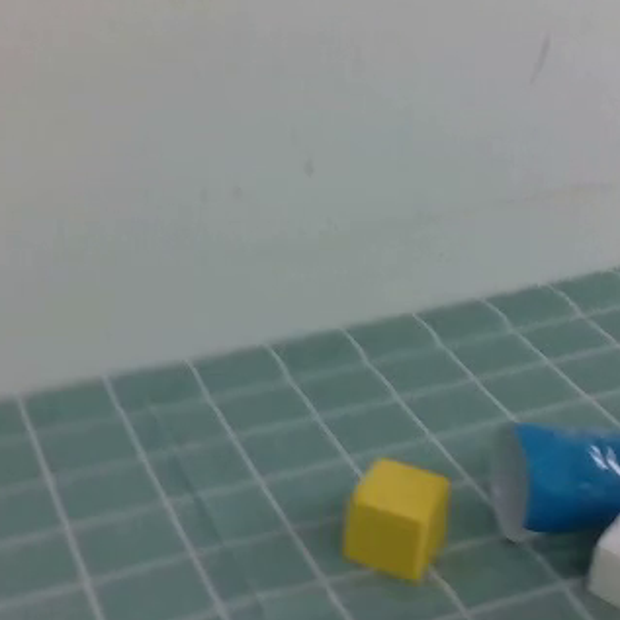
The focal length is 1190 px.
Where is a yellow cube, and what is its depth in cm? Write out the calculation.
Position in the image: (398, 507)
Edges: (380, 570), (414, 468)
Size in the image = √((414 − 380)² + (570 − 468)²) = 108 px
Real size ≈ 4.8 cm
Distance from the camera = focal length × real size / size in the image = 1190 × 4.8 / 108 = 52.9 cm
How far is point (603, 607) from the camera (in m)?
0.514
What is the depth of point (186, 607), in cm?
51.0
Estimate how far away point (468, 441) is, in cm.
62.1
